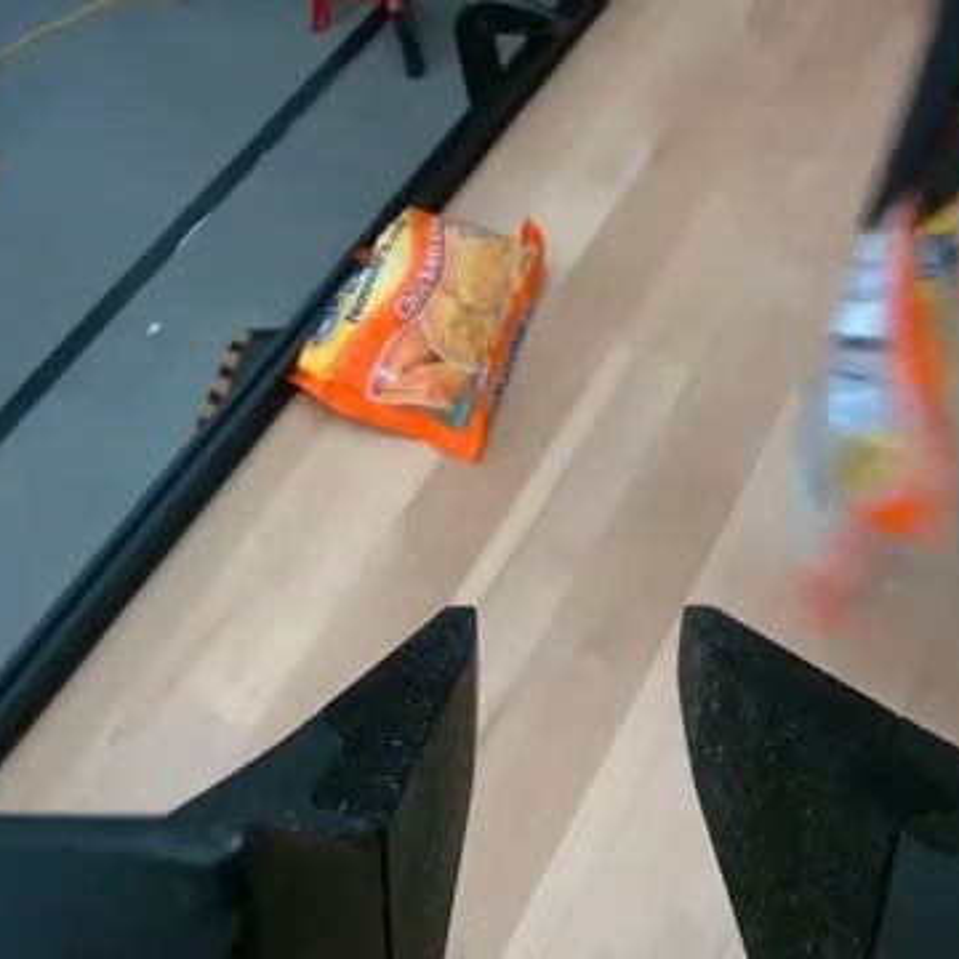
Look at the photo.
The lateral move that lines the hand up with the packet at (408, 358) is 5.5 centimeters left.
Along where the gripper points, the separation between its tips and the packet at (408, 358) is 33.3 centimeters.
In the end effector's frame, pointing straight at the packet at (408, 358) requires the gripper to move down.
